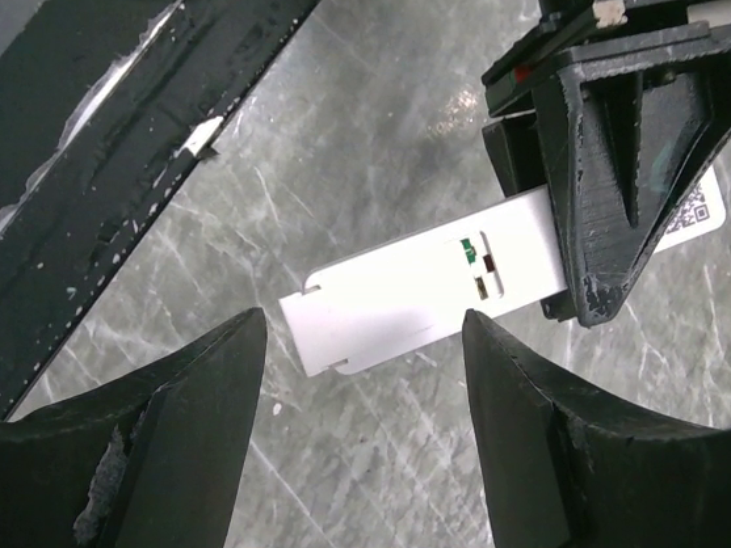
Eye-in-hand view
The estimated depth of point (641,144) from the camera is 16.1cm.
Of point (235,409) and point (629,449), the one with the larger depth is point (235,409).
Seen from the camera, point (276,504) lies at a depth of 35.8cm.
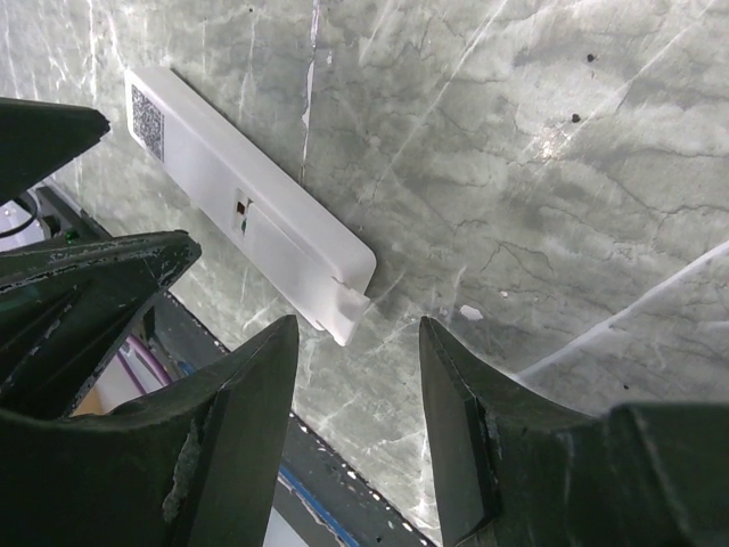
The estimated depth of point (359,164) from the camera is 15.8cm.
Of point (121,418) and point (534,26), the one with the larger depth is point (534,26).
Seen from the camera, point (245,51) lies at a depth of 17.5cm.
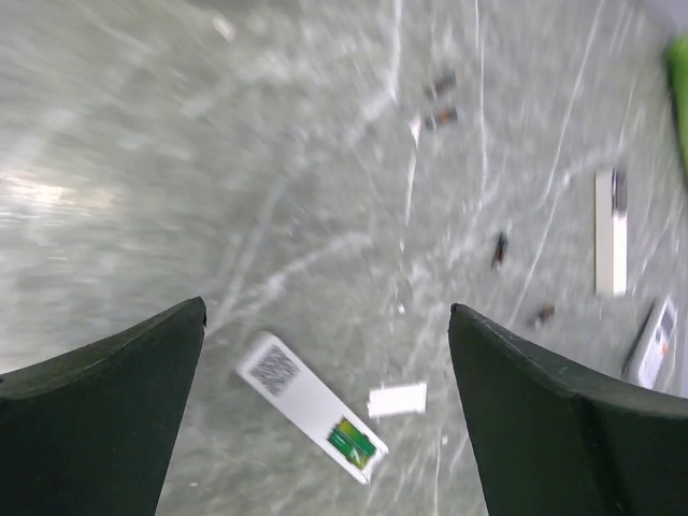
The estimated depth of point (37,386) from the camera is 7.1cm.
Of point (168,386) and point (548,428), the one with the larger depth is point (168,386).
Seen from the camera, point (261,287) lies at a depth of 30.8cm.
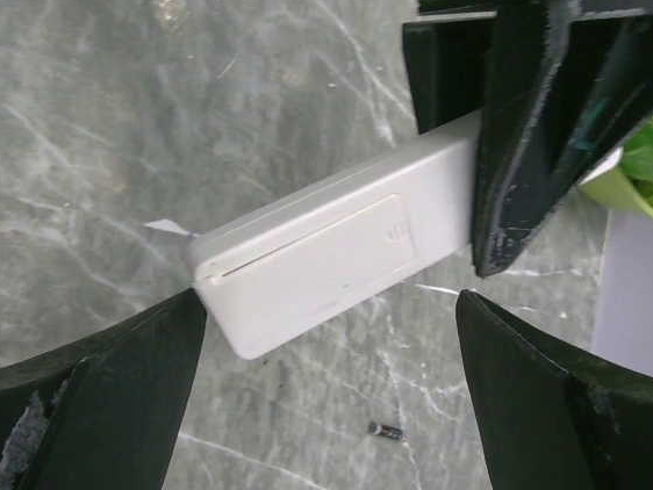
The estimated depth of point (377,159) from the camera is 13.4cm.
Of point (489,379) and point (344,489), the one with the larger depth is point (344,489).
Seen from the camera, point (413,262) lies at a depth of 14.1cm.
